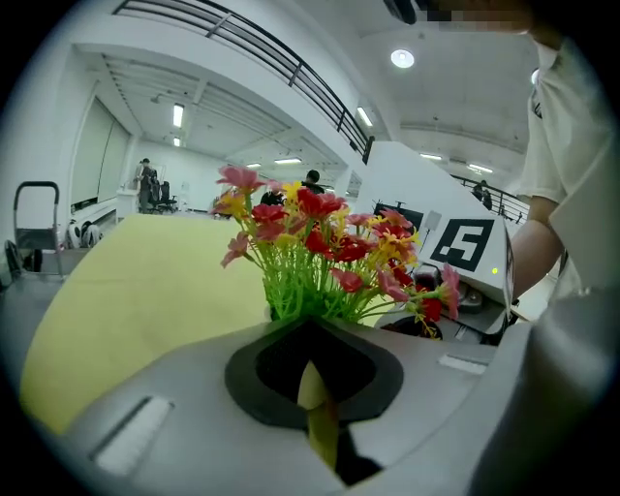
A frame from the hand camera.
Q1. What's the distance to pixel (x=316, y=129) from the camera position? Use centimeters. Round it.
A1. 235 cm

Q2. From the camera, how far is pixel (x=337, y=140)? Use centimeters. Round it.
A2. 282 cm

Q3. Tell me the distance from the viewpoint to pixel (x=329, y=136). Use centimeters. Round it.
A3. 263 cm

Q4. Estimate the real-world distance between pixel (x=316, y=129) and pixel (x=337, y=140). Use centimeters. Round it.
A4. 69 cm

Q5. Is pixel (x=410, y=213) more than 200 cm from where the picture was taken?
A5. yes

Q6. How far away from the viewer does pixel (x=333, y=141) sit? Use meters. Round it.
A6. 2.78 m

